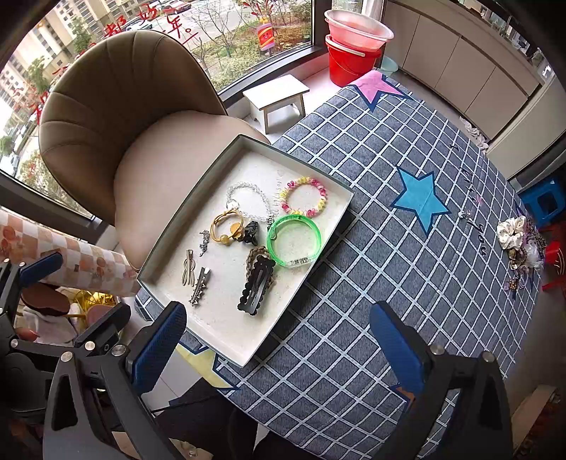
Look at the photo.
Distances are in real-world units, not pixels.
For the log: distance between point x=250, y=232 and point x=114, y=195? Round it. Measured in 3D, the distance from point x=250, y=232 to point x=114, y=195 is 54 centimeters.
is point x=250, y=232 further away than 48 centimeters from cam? no
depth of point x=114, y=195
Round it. The camera is separated from point x=114, y=195 by 53 centimeters.
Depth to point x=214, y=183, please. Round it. The picture puts point x=214, y=183 at a depth of 34 centimeters.
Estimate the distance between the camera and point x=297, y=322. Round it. Seen from the camera, point x=297, y=322 lies at a depth of 29 centimeters.
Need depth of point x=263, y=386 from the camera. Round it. From the lens, point x=263, y=386 is about 27 centimeters away.
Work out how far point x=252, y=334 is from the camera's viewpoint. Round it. The camera's distance to point x=252, y=334 comes out to 29 centimeters.
